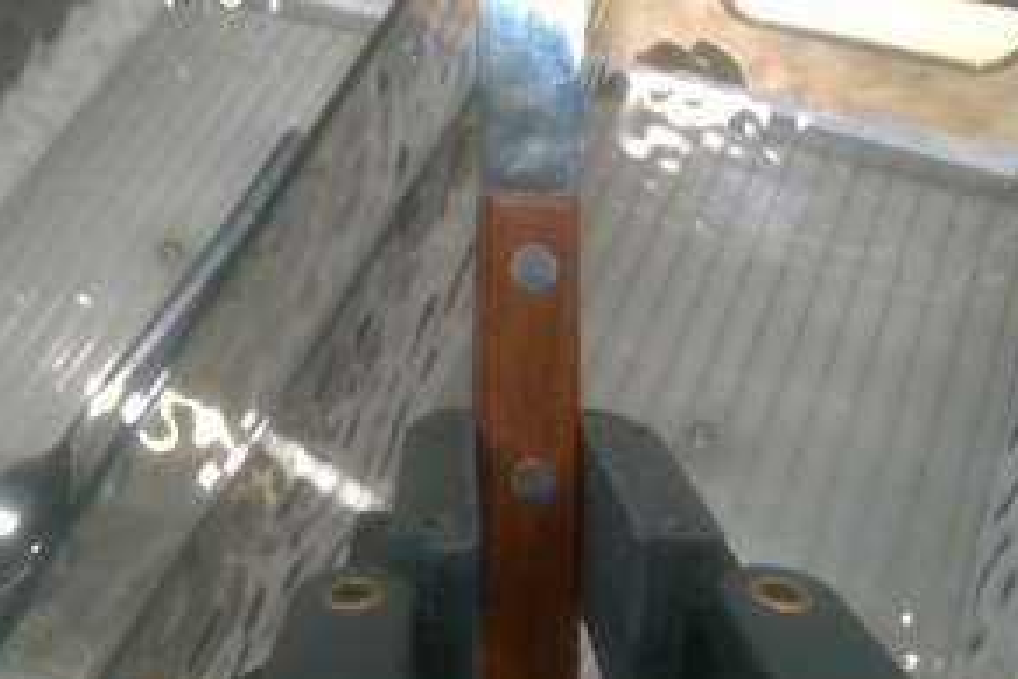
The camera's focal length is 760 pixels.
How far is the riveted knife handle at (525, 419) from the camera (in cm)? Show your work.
Real span ≈ 1.2 cm
Endpoints: (474, 419), (578, 419)
Span in the image = 578 − 474 = 104 px
Depth = focal length × real span ÷ span in the image = 760 × 1.2 ÷ 104 = 8.8 cm
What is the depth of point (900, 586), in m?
0.192
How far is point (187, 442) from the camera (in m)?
0.160
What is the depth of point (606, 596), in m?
0.077
